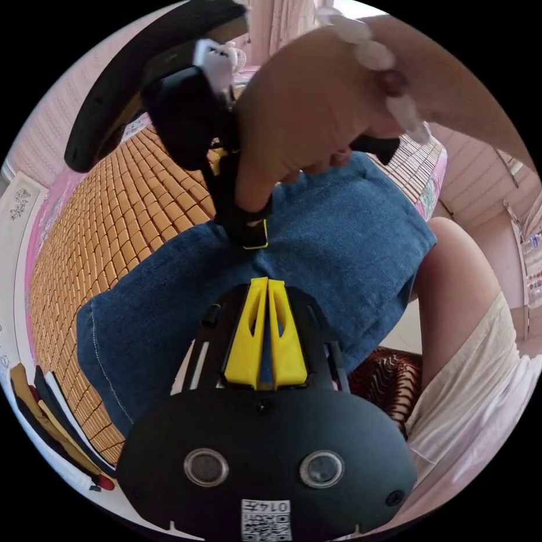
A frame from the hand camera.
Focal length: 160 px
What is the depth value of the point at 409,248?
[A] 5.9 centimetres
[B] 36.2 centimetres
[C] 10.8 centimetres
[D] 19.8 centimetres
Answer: [D] 19.8 centimetres
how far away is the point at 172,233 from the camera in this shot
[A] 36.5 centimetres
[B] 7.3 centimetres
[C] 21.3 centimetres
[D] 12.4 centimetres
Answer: [C] 21.3 centimetres
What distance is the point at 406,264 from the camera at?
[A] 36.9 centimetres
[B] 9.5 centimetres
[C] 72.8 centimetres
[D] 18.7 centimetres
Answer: [D] 18.7 centimetres
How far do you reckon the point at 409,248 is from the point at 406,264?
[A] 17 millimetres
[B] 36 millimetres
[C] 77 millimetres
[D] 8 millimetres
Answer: [B] 36 millimetres
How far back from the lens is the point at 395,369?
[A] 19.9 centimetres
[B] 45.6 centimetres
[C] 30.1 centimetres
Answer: [A] 19.9 centimetres
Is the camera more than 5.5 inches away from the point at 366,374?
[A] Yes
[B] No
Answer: [A] Yes
